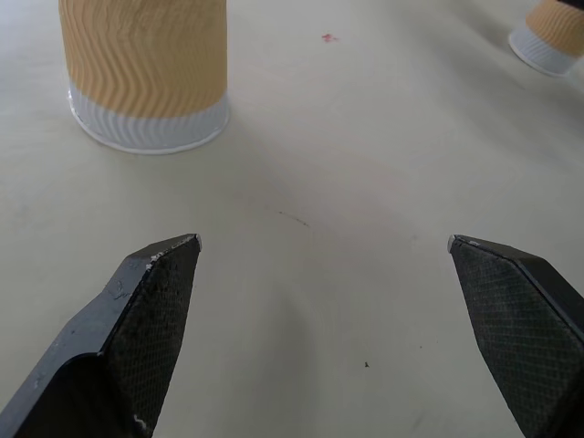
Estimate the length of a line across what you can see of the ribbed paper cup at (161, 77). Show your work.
Actual size ≈ 6.5 cm
Edge pixels: (69, 77), (226, 77)
Size in the image = 226 − 69 = 157 px
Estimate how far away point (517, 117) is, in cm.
27.5
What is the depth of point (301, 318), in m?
0.141
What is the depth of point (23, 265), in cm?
12.7
